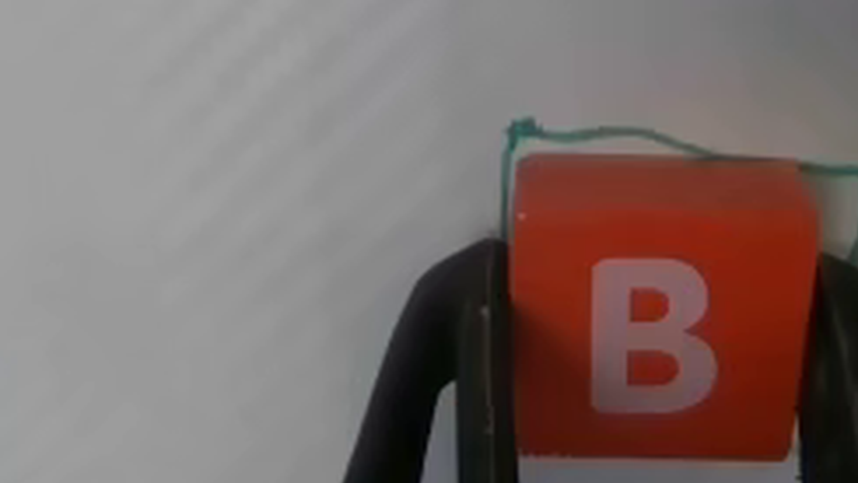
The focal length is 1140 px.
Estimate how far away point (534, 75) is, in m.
0.118
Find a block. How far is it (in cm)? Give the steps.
Location: (660, 243)
Opposite edges: (659, 458), (665, 157)
Apparent size = √((665 − 659)² + (458 − 157)²) = 301 px
Physical size ≈ 3.2 cm
Distance from the camera = focal length × physical size / apparent size = 1140 × 3.2 / 301 = 12.1 cm
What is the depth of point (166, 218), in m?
0.127
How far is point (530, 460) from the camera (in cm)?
14.0
